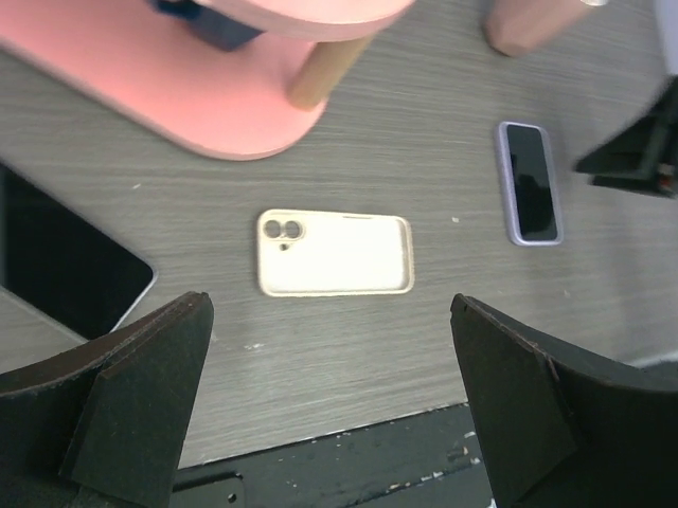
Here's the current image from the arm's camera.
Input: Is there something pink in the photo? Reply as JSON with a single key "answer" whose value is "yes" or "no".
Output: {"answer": "yes"}
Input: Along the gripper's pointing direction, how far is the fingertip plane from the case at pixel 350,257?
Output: About 165 mm
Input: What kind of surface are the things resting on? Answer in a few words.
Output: A grey wood-grain tabletop
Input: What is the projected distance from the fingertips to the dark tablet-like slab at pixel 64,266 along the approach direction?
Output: About 99 mm
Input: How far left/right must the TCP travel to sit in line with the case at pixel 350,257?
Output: 14 mm to the right
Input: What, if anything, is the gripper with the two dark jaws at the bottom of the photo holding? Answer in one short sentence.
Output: It isn't holding anything.
